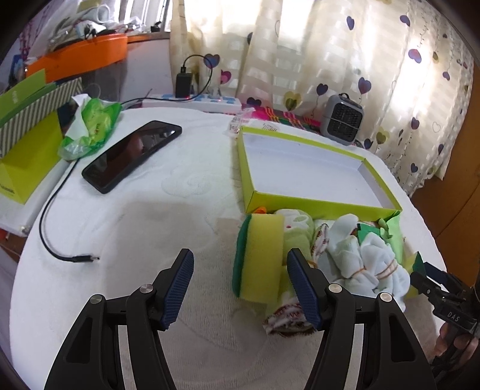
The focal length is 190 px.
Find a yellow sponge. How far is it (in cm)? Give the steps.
Location: (261, 254)
Edges: (244, 257), (282, 262)
Span in pixels = sqrt((282 - 244)^2 + (262 - 257)^2) = 38 px
Physical span ≈ 2.4 cm
Depth = focal length * physical span / span in pixels = 190 * 2.4 / 38 = 12.0 cm
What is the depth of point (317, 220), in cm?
21.3
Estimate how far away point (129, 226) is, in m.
0.159
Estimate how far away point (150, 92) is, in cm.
43.7
